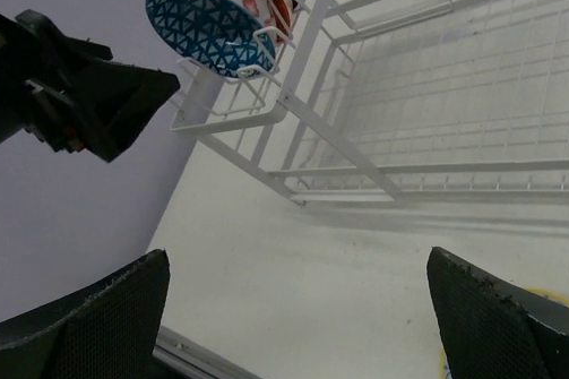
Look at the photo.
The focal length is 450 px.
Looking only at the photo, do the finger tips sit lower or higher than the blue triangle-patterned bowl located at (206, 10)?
The finger tips are lower in the photo.

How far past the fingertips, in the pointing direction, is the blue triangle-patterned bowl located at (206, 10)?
The blue triangle-patterned bowl located at (206, 10) is 10.7in ahead.

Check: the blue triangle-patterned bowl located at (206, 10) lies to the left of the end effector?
yes

